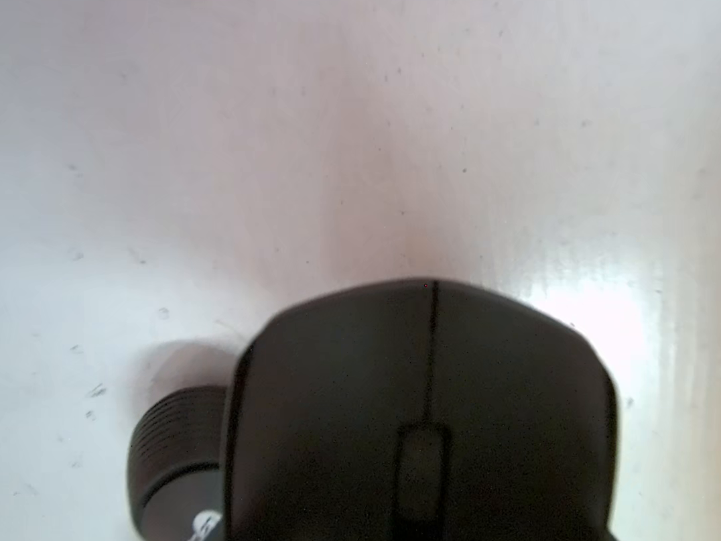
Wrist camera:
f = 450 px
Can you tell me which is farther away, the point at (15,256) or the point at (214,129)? The point at (15,256)
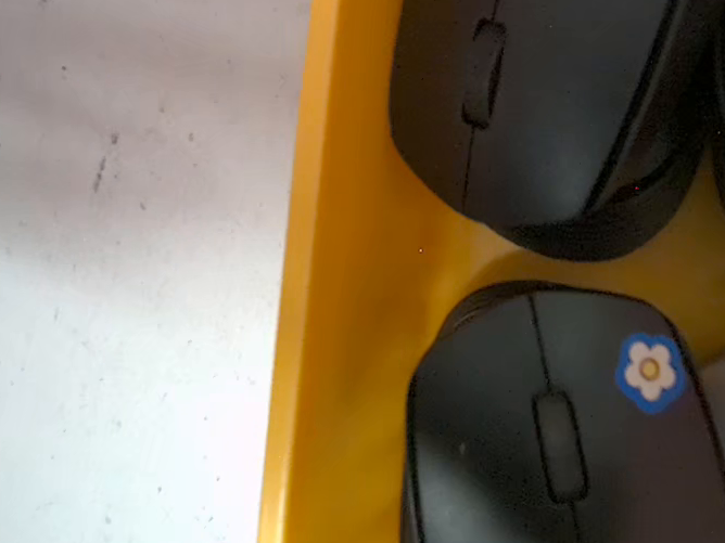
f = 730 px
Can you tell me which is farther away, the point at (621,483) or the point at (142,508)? The point at (142,508)
